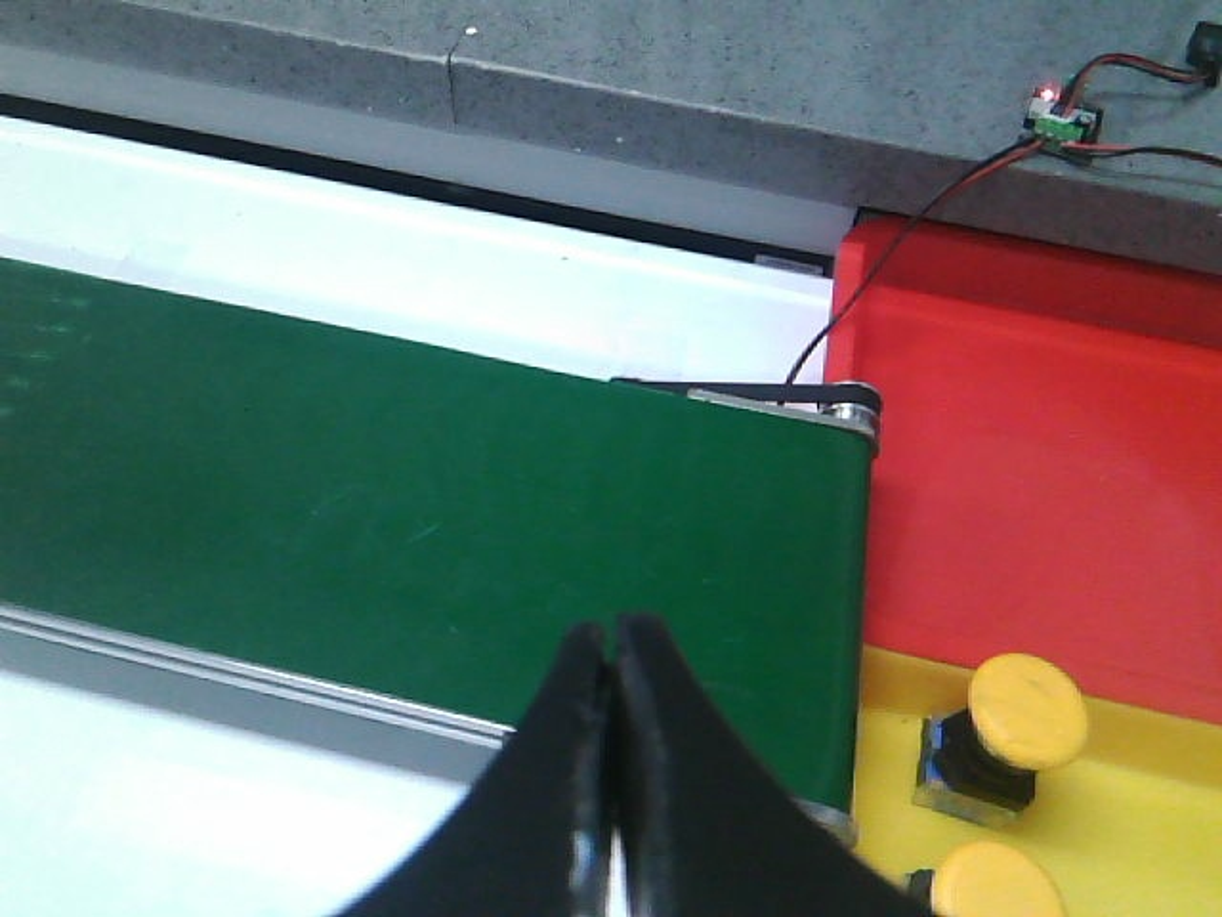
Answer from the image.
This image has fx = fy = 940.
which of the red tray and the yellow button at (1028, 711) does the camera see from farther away The red tray.
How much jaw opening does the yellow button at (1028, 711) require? 3.8 cm.
